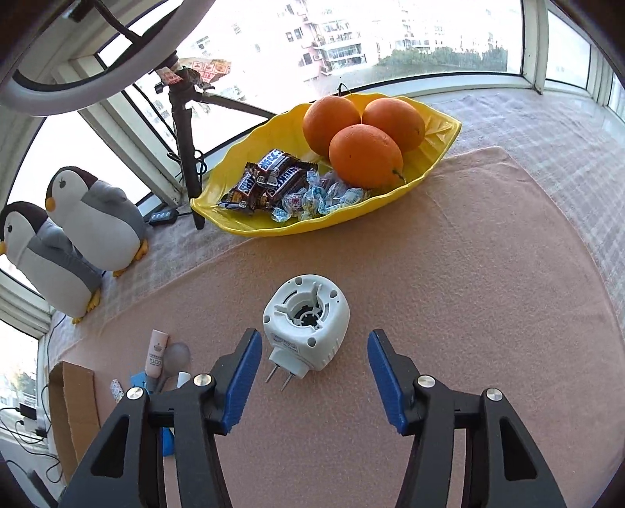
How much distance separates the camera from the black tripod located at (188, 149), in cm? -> 22.9 centimetres.
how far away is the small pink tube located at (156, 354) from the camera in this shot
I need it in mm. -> 217 millimetres.
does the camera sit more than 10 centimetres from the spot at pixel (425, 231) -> Yes.
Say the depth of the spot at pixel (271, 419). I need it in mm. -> 173 millimetres.
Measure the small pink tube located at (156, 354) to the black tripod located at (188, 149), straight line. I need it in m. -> 0.237 metres.
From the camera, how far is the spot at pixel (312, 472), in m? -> 0.144 metres.
